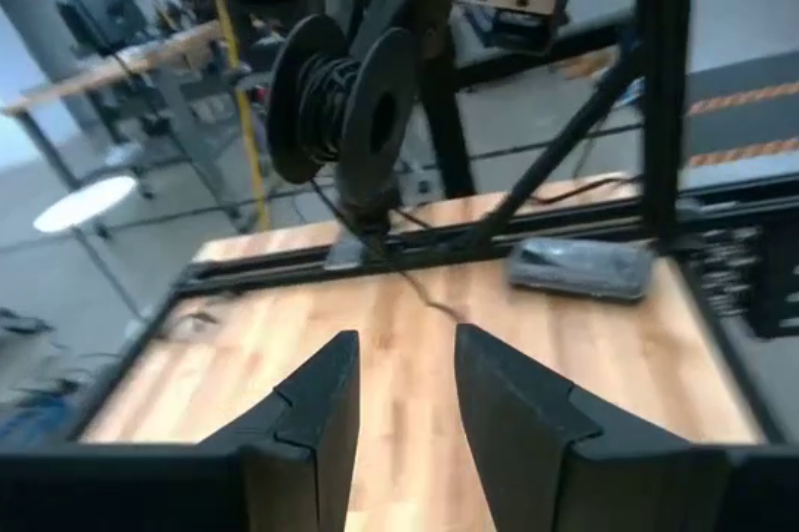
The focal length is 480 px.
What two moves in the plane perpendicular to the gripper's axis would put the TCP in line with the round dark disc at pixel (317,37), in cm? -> left 2.8 and up 7.8
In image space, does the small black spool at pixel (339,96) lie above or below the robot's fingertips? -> above
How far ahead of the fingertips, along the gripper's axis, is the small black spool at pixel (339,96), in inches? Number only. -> 3.7
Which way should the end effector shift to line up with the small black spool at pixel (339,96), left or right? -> left
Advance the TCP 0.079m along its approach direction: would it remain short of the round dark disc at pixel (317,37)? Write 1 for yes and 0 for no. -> 1
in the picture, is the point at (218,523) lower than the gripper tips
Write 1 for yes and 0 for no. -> 1
